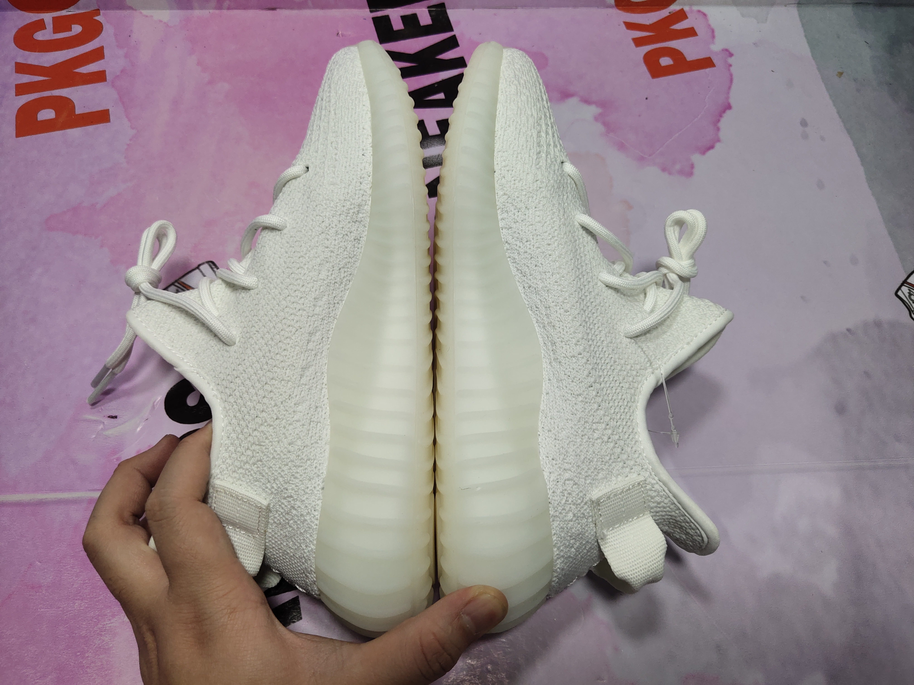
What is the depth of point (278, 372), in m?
0.317
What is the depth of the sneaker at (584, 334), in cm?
37.4
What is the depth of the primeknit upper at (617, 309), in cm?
37.7
